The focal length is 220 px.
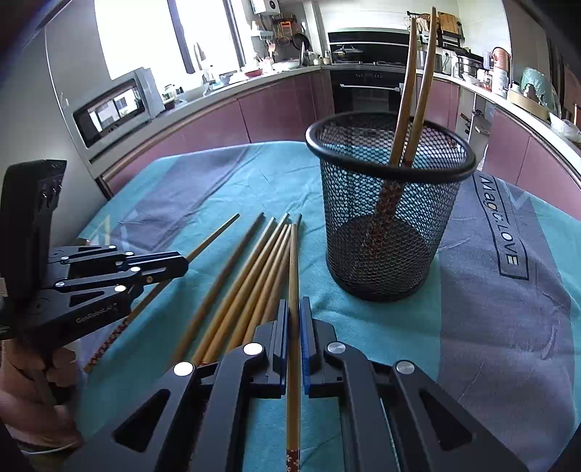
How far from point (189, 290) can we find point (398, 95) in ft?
7.427

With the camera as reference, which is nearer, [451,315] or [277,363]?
[277,363]

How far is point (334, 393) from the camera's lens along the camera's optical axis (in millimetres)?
65

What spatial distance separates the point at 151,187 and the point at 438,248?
1.395 feet

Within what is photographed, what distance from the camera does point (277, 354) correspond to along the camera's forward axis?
0.077m

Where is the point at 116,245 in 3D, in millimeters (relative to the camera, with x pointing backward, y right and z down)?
(-238, -242, -8)

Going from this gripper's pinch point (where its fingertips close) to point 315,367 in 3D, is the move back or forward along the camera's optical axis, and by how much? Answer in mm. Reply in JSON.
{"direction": "back", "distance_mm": 57}

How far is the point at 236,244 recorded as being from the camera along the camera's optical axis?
0.195 meters

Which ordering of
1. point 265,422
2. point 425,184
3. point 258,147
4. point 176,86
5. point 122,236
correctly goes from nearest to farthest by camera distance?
point 425,184
point 265,422
point 122,236
point 258,147
point 176,86

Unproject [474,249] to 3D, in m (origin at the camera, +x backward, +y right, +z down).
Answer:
(-0.143, 0.156, -0.002)

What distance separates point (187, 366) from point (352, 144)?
146 mm

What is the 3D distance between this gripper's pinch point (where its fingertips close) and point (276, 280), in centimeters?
3.5

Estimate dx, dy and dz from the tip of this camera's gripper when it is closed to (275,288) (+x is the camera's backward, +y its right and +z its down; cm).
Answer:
(-2.4, -1.2, -1.0)

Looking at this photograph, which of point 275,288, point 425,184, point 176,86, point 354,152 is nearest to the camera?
point 425,184

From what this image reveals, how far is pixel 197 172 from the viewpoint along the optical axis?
31.7 centimetres

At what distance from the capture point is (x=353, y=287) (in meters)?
0.140

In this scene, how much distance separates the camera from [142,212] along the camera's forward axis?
277 millimetres

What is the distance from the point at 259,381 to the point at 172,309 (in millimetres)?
128

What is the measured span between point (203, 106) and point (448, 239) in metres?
0.914

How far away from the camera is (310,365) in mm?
72

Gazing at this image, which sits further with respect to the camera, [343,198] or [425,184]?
[343,198]

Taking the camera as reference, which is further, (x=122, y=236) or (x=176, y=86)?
(x=176, y=86)

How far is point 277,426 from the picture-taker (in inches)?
3.79

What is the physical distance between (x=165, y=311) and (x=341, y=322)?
0.139 meters

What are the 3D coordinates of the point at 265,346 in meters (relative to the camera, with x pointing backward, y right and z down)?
(-0.082, -0.010, 0.038)

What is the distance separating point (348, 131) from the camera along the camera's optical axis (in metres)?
0.122

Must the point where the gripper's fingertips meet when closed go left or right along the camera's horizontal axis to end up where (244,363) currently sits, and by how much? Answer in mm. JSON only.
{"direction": "left", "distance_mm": 17}
